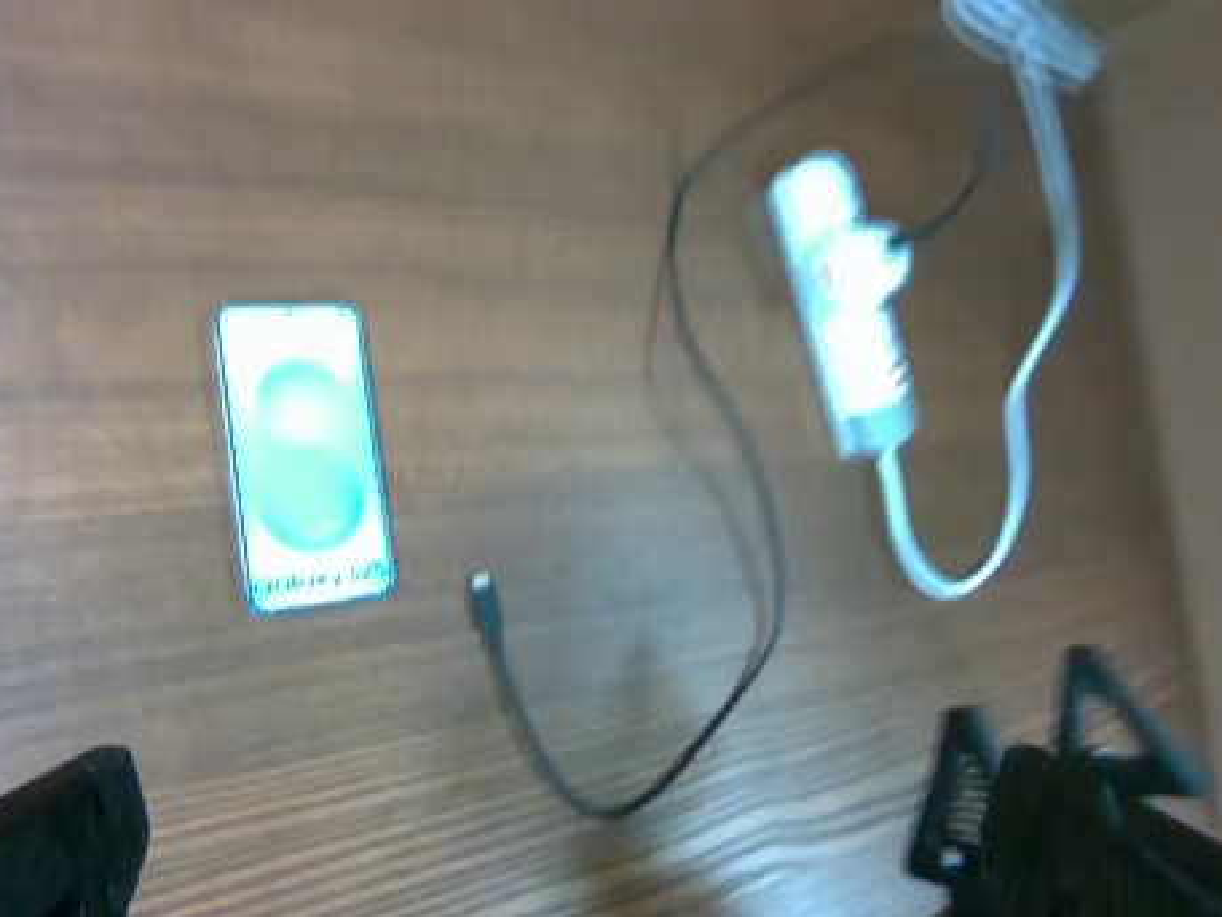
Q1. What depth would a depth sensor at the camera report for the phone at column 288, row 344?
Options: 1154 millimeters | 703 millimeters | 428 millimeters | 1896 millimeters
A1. 428 millimeters

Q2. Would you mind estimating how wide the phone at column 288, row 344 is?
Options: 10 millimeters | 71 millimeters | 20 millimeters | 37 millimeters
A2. 71 millimeters

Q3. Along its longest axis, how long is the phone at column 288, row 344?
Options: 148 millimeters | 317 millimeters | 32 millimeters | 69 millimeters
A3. 148 millimeters

